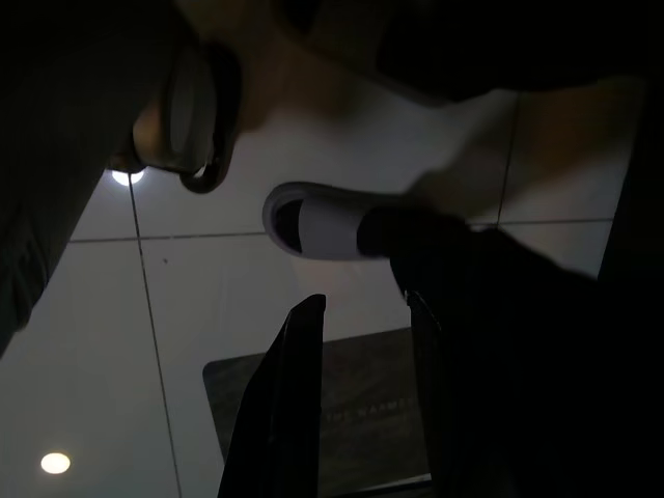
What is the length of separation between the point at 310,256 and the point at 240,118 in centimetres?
20.8

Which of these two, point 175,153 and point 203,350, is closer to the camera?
point 175,153

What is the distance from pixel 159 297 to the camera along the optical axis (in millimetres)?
601

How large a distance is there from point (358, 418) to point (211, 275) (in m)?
0.373

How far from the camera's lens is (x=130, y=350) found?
623mm

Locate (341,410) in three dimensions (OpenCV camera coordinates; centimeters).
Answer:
(1.6, 29.5, 72.8)

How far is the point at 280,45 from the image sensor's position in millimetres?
508

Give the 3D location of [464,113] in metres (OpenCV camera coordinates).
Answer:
(0.181, -0.176, 0.578)

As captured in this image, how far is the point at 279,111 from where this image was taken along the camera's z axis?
53.5 cm

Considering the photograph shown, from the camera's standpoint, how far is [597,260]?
71.8 centimetres

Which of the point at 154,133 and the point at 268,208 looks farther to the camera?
the point at 268,208

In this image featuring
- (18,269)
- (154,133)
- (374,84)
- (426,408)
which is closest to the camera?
(426,408)

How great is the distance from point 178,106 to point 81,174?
10.1 cm

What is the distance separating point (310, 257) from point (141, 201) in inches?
9.40

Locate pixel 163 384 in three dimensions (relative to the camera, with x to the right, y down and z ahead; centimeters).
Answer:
(-26.4, 22.4, 65.2)

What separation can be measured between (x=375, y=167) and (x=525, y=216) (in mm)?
266

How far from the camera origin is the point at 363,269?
0.639 metres

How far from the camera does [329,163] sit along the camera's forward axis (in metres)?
0.568

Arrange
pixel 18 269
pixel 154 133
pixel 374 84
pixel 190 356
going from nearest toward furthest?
pixel 18 269
pixel 154 133
pixel 374 84
pixel 190 356

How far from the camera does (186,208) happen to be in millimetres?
562

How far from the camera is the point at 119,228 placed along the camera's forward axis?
56.3 cm

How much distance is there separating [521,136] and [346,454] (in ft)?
2.035

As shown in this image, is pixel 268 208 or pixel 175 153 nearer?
pixel 175 153
